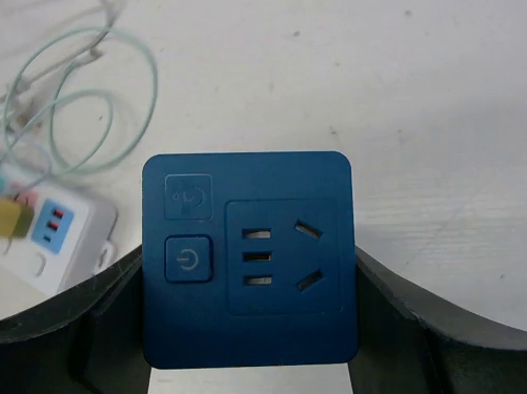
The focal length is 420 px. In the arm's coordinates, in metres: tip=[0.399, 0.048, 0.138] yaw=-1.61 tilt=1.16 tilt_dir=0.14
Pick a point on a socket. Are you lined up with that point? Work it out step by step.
Socket: pixel (251, 288)
Spot straight below the gripper: (250, 250)
Offset right in the picture ≈ 0.015 m
Offset up in the picture ≈ -0.014 m
Picture right, in the arm's axes = (cos(yaw), sin(yaw)) = (cos(-1.61), sin(-1.61)) = (-0.039, -0.999)
Picture up, in the arm's axes = (-sin(yaw), cos(yaw)) = (0.999, -0.039)
Move = offset right * picture right + offset up * picture up = 0.015 * (-0.039, -0.999) + (-0.014) * (0.999, -0.039) = (-0.015, -0.014) m
New position = tip + move = (0.399, 0.048) + (-0.015, -0.014) = (0.384, 0.034) m
Distance to move = sqrt((-0.015)^2 + (-0.014)^2) = 0.021 m
Lined up (within 0.02 m)? 0.021 >= 0.02, so no
